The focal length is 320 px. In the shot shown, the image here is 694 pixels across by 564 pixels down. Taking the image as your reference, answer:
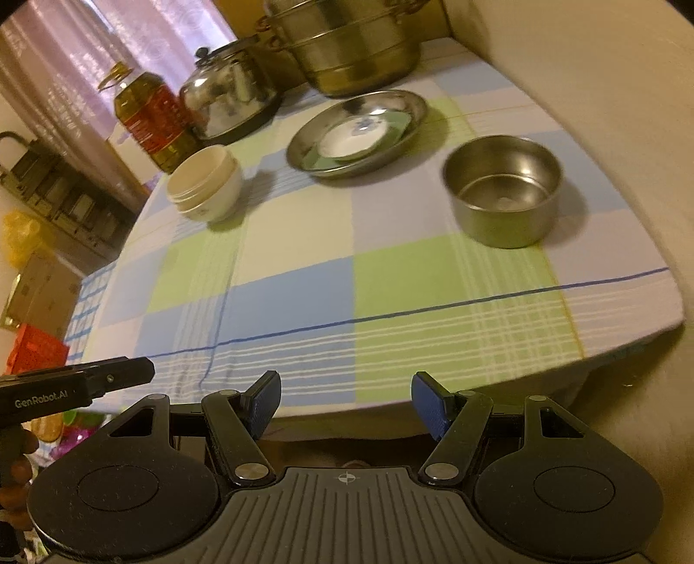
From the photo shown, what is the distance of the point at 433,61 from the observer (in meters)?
0.532

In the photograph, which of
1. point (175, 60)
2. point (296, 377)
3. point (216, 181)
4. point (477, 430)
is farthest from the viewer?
point (175, 60)

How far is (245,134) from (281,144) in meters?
0.182

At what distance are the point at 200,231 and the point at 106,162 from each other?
2072 mm

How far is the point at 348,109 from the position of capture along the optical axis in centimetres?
46.9

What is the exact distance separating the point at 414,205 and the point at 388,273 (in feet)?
0.297

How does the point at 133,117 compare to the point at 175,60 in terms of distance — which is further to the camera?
the point at 175,60

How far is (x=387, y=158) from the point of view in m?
0.376

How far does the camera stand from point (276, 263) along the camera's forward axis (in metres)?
0.376

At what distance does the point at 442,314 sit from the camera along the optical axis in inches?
10.20

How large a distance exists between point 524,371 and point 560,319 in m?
0.052

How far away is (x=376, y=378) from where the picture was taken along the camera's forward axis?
0.832ft

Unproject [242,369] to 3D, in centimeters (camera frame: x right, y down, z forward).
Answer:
(-10.6, 7.0, 31.4)

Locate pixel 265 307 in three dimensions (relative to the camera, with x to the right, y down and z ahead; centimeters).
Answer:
(-8.8, 0.8, 34.5)

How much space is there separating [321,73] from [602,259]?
0.575 meters

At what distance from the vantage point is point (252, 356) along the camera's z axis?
0.317 m

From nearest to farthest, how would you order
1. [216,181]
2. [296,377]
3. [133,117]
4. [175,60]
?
[296,377]
[216,181]
[133,117]
[175,60]

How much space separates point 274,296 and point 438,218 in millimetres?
192

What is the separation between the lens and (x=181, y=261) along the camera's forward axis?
482mm

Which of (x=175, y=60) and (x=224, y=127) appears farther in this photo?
(x=175, y=60)

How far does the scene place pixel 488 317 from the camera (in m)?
0.241

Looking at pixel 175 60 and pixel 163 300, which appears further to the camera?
pixel 175 60

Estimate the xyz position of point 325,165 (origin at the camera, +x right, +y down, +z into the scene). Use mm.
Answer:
(-30, -195, 440)
